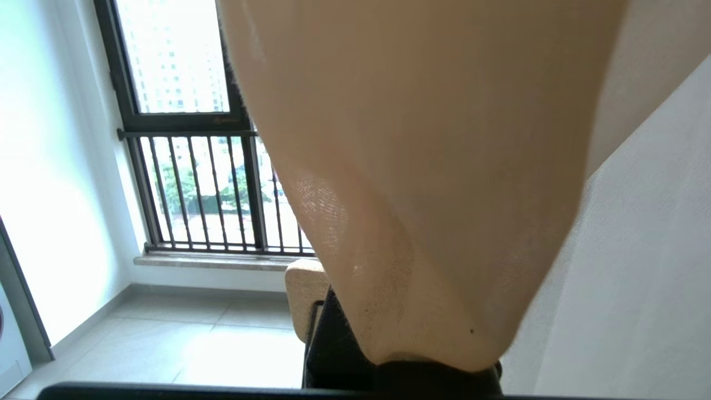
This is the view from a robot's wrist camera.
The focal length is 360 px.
Is the surface at (220, 189) at a shallower depth than the surface at (16, 163)? (Y/N)
N

Is the surface at (75, 24) at a shallower depth than the surface at (156, 270)? (Y/N)
Y

1.2 m — is the surface at (63, 336) closer than that to the camera? (Y/N)
N

distance camera the surface at (215, 208)
In m, please. Round it.
From where the picture was taken, the surface at (215, 208) is about 2.3 m away.

How far is the surface at (75, 24) located from the surface at (220, 189)? In m, please. Round it.
From the surface at (75, 24) to the surface at (220, 189) it is 1.1 m.

Determine the distance from the surface at (215, 208) to the surface at (63, 336). In m, please. Round it.
Measured in 3D, the distance from the surface at (215, 208) to the surface at (63, 336) is 1.1 m.

Give the depth of the surface at (77, 242) relative to the camera. In m, please. Round it.
From the viewpoint of this photo, the surface at (77, 242) is 2.0 m away.

